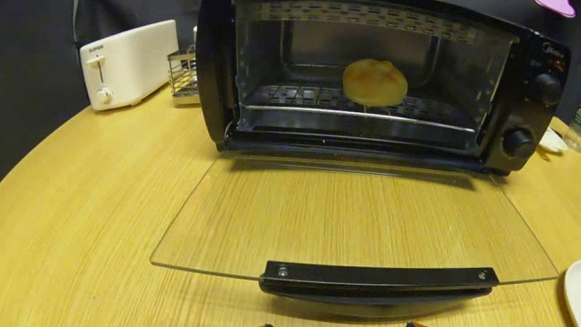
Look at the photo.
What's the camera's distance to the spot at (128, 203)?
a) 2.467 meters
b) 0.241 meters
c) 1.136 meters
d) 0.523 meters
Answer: b
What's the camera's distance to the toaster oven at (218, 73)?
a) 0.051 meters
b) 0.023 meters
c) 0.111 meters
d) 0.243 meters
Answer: d
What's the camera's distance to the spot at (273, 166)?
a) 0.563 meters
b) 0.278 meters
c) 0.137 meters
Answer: b
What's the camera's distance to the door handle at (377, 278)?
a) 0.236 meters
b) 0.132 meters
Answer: b
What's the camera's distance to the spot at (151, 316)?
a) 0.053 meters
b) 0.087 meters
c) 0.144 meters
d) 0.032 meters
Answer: c
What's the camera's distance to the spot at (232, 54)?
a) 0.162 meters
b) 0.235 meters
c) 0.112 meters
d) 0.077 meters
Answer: b
